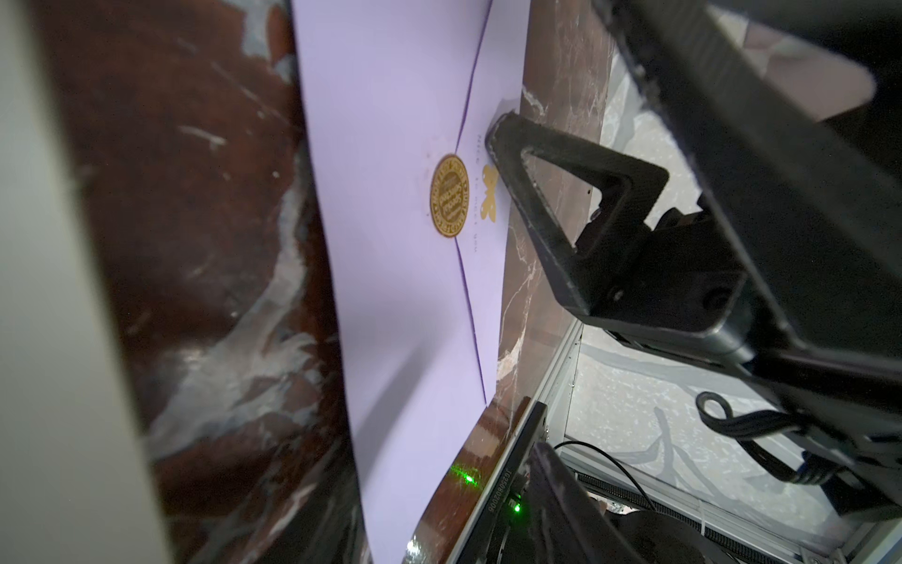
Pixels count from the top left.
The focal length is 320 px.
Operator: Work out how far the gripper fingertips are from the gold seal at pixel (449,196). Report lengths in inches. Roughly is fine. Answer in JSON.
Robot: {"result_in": 3}
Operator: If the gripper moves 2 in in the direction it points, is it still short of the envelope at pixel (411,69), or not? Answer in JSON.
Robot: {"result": false}
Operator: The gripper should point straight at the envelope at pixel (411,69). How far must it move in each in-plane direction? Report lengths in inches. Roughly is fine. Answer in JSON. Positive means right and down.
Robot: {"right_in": 0, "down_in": -4}
